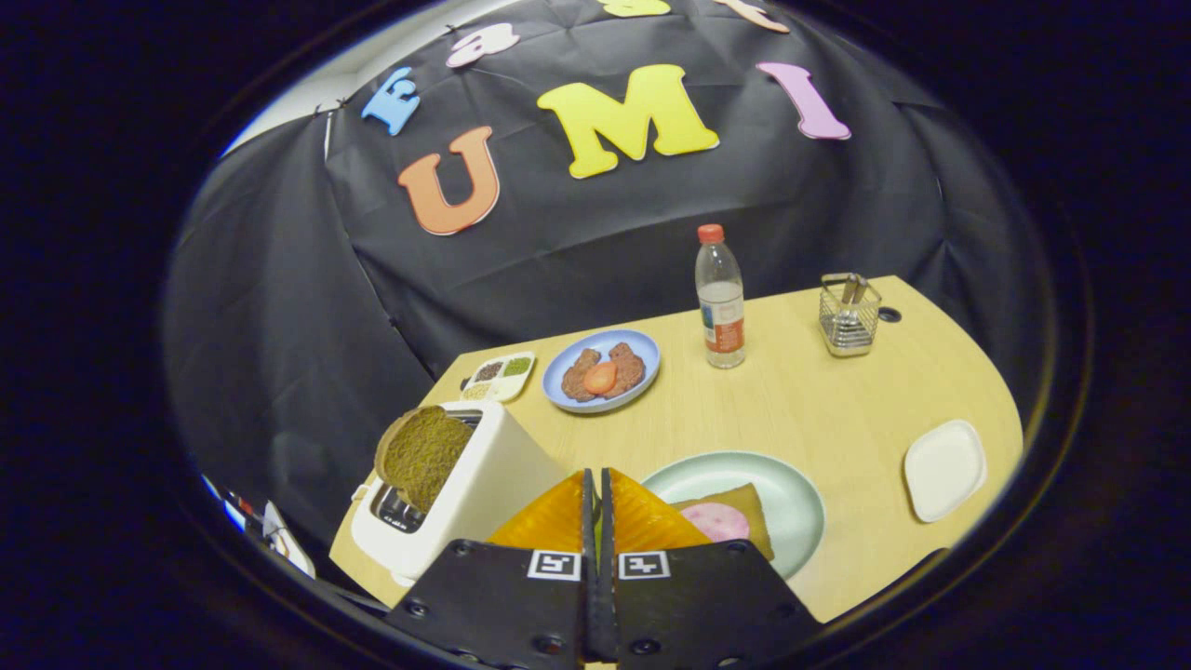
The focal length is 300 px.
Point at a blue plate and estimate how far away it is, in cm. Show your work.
Location: (609, 338)
Edges: (549, 398), (656, 345)
Size in the image = √((656 - 549)² + (398 - 345)²) = 119 px
True size ≈ 20.9 cm
Distance from the camera = focal length × true size / size in the image = 300 × 20.9 / 119 = 52.7 cm
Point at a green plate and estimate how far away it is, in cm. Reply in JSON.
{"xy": [709, 473], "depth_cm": 27.7}
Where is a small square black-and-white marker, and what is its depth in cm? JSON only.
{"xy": [543, 561], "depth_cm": 5.9}
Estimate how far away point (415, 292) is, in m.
0.794
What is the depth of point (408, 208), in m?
0.652
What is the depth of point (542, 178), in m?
0.617
